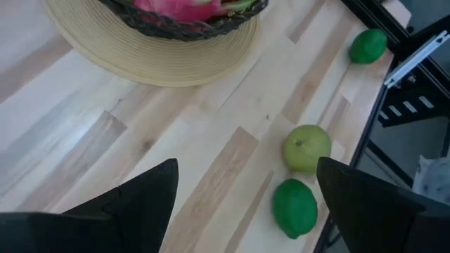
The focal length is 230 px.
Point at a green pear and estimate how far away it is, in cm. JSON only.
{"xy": [306, 147], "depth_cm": 35.7}
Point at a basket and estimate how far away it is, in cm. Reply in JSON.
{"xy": [164, 28], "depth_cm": 28.6}
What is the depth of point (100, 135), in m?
0.312
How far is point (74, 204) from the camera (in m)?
0.285
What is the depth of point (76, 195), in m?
0.288
